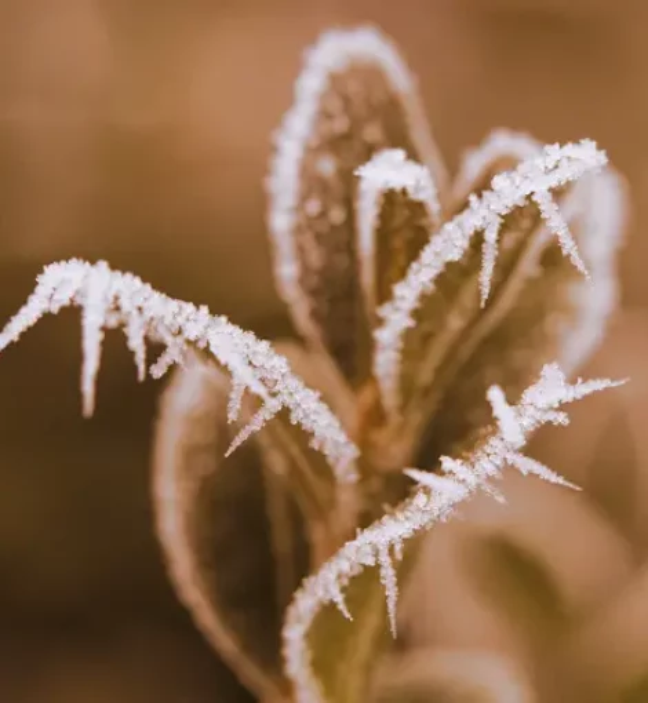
Which of the drooping leaf at [324, 182] and the surface at [641, 364] is at the front, depth-wise? Tell me briefly. The drooping leaf at [324, 182], by the look of it.
How far does the camera sit from the surface at [575, 15]? Tell me briefly. 197 millimetres.
What depth would a depth sensor at the camera report for the surface at [244, 299]? Tell me briefly. About 187 millimetres from the camera.
Q: distance between the drooping leaf at [324, 182] and the surface at [244, 299]? Tell me briefly. Best guess: 38 millimetres.
What's the range from the camera to the surface at [565, 44]? Tell me briefly. 198 millimetres or so.
Determine the distance from the surface at [565, 44] to the surface at [575, 15]. Tell me briefly. roughly 3 millimetres
